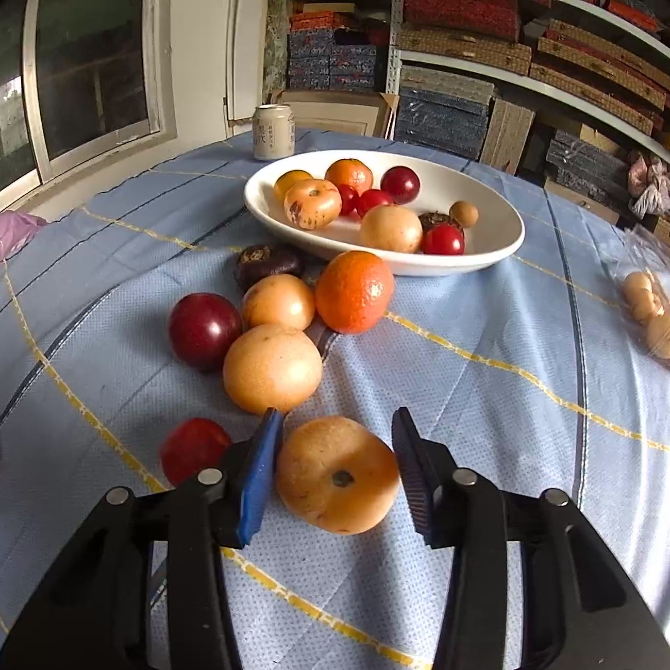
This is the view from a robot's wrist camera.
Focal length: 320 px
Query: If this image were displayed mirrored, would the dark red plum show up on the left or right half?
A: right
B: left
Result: A: right
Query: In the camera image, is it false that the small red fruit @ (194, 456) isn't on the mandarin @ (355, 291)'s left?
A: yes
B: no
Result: A: yes
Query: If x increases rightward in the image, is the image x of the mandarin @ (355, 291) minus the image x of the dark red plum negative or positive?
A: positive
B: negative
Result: A: positive
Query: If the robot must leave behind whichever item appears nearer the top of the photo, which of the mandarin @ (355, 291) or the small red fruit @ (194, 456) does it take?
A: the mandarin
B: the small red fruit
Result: B: the small red fruit
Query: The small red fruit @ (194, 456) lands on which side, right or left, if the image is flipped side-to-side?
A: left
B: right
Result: B: right
